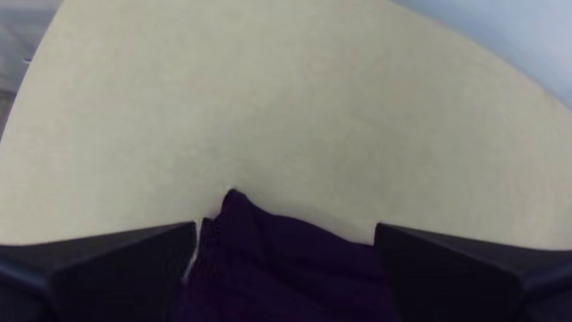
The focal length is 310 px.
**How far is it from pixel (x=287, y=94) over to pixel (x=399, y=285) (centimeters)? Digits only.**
17.2

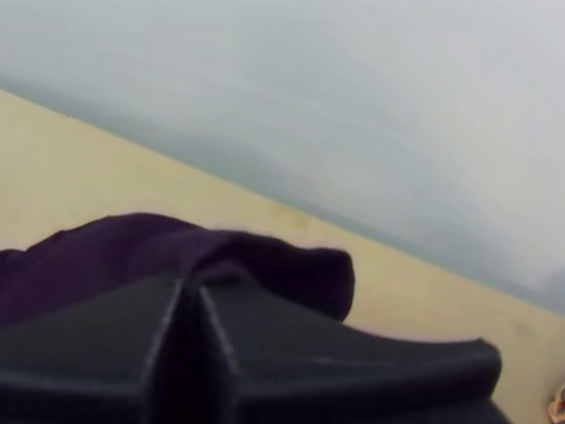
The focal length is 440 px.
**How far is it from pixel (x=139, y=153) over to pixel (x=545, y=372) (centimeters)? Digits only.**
53.0

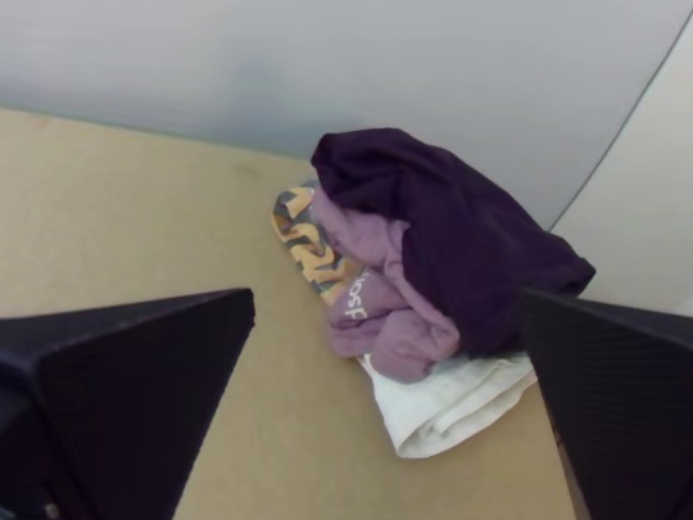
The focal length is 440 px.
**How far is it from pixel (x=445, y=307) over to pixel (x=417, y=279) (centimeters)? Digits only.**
3.1

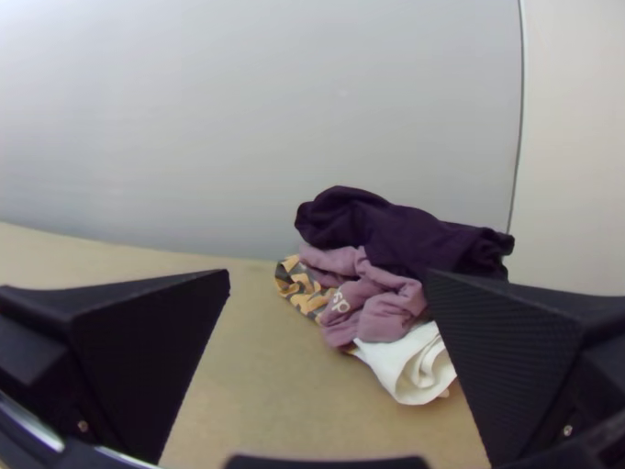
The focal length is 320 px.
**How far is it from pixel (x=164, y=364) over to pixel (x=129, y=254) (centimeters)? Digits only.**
53.4

